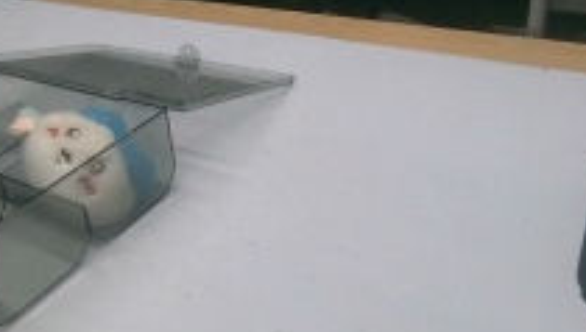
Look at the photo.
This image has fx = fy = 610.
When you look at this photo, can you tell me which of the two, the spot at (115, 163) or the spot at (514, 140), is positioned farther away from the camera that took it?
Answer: The spot at (514, 140).
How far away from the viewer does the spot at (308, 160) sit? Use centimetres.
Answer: 32.9 centimeters.
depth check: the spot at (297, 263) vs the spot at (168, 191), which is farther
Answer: The spot at (168, 191).
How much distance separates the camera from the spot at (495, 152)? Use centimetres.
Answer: 32.9 centimeters.
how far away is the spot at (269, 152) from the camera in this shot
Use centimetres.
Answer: 33.8 centimeters.
